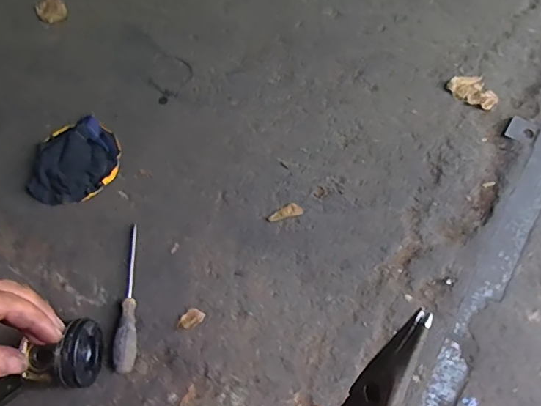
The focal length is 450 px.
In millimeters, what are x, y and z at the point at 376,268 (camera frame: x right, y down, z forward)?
(170, 106, 722)

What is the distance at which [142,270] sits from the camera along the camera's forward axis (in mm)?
734

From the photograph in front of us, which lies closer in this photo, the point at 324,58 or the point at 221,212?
the point at 221,212

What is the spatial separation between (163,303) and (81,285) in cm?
14.5

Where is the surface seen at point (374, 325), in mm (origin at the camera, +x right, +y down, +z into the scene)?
(155, 183, 669)

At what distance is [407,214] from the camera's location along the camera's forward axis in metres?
0.758

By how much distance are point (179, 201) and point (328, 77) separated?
0.379m

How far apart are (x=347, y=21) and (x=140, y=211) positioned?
1.913 feet

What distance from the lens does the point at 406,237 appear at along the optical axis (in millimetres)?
739

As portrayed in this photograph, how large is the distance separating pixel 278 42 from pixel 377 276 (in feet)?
1.733

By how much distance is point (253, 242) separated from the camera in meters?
0.745

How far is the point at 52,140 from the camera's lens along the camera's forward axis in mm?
862

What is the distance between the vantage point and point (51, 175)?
809 mm

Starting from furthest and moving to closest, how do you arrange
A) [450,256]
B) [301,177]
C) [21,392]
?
1. [301,177]
2. [450,256]
3. [21,392]

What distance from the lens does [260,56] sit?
3.093 ft

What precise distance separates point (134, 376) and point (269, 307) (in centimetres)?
22.4

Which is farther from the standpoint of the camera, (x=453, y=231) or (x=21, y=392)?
(x=453, y=231)

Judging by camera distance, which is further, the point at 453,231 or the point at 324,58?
the point at 324,58

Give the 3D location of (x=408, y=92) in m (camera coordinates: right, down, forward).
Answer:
(0.263, -0.209, 0.878)

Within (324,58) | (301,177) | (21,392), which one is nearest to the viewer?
(21,392)

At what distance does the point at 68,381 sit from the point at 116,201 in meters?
0.326

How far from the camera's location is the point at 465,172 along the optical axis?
0.790 metres

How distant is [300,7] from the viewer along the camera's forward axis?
3.256ft
